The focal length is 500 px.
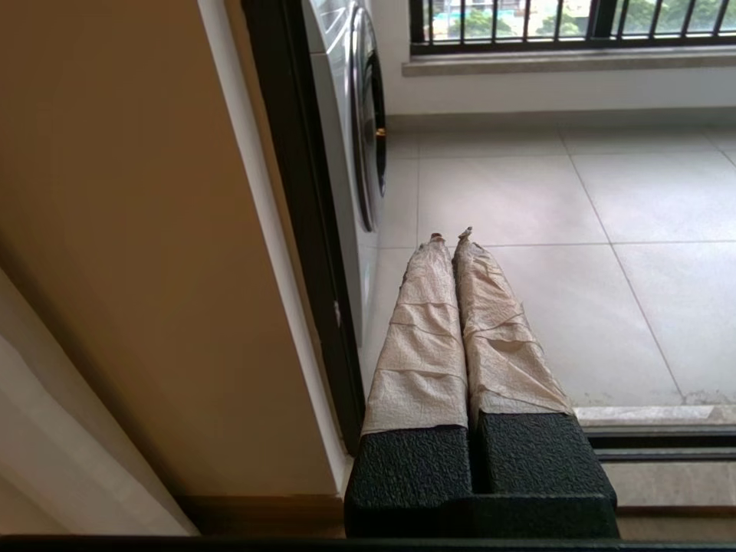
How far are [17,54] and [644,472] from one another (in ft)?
3.71

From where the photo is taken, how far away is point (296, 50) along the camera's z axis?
490 millimetres

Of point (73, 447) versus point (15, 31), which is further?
point (73, 447)

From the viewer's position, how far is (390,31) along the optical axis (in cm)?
184.0

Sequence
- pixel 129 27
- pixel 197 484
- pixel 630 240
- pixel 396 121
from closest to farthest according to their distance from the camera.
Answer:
pixel 129 27, pixel 197 484, pixel 630 240, pixel 396 121

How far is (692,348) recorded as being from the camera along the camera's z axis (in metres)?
1.22

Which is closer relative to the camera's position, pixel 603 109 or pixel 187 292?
pixel 187 292

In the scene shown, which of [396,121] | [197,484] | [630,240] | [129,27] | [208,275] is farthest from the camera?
[396,121]

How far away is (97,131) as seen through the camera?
454 millimetres

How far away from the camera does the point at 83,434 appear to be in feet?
1.97

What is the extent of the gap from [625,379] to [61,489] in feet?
3.73

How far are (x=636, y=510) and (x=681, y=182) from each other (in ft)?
4.10

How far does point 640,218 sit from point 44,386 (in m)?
1.64

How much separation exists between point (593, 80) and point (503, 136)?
15.93 inches

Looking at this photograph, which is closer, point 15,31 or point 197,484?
point 15,31

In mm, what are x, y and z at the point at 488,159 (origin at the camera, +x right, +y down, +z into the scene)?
(459, -440, 1876)

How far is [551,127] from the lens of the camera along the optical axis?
199.4cm

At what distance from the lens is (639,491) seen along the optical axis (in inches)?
36.01

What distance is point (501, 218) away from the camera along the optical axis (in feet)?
5.33

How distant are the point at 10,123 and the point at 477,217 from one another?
1363 mm

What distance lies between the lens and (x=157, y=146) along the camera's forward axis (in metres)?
0.46

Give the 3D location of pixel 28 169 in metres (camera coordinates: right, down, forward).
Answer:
(-0.308, -0.097, 0.481)

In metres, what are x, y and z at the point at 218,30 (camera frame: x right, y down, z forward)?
(-0.122, -0.201, 0.422)
